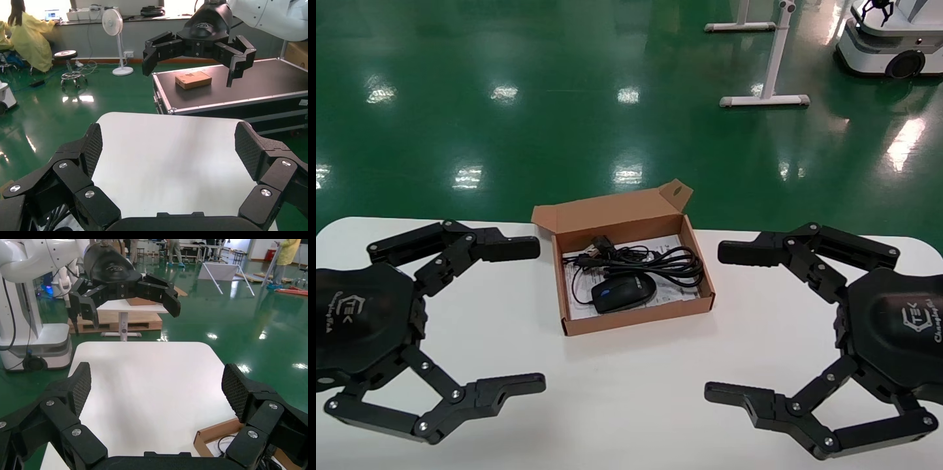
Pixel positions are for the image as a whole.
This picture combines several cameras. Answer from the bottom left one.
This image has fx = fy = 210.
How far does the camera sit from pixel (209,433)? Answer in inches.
19.7 in
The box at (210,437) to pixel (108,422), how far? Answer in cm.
26.4 cm
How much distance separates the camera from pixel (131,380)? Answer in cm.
70.2 cm
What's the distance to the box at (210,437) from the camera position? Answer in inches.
20.0 in
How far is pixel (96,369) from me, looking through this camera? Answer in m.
0.751 m
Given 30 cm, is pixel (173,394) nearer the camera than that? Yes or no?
no
